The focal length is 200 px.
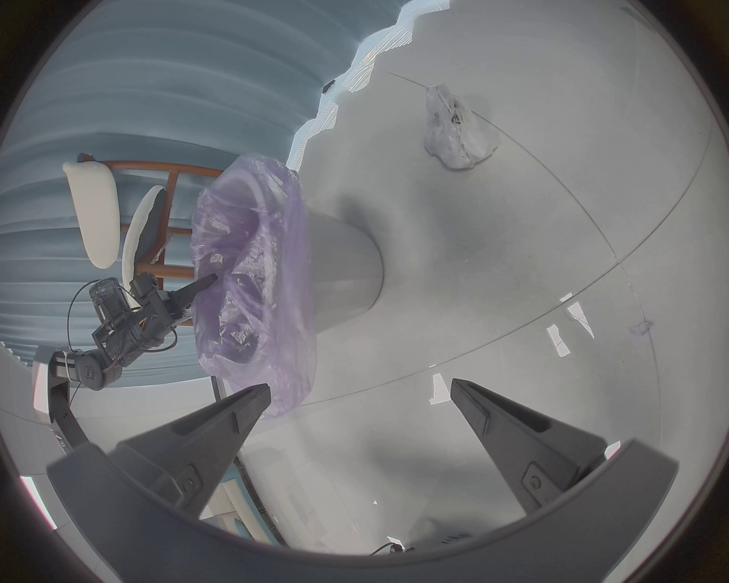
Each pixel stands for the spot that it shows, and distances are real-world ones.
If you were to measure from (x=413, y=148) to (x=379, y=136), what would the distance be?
10.3 centimetres

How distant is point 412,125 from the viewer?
0.957 feet

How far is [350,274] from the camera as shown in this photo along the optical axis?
278mm

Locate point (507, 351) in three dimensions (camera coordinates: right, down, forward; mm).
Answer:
(184, 76, 210)

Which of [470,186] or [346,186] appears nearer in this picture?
[470,186]

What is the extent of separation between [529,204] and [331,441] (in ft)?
2.20

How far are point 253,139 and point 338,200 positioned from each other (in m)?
0.41

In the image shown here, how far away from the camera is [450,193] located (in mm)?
259

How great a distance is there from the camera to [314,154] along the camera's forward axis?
0.52 meters

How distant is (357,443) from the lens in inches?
15.56

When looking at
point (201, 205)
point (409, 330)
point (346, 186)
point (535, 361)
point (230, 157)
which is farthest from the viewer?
point (230, 157)

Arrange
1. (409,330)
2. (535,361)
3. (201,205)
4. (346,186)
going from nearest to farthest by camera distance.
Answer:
1. (535,361)
2. (201,205)
3. (409,330)
4. (346,186)

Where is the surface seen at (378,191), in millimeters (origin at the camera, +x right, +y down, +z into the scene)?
(29, -193, 352)

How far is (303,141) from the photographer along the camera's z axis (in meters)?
0.56

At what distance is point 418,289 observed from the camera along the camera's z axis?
301 millimetres

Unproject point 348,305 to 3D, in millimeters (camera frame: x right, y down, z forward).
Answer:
(-23, 21, 299)

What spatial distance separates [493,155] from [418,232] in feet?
0.54

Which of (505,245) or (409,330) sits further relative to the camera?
(409,330)

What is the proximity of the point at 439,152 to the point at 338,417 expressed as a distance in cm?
58.5

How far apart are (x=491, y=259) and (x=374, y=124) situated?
1.259 feet

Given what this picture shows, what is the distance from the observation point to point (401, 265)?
12.67 inches

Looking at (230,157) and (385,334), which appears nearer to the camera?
(385,334)

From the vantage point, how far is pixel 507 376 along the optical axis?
0.680ft
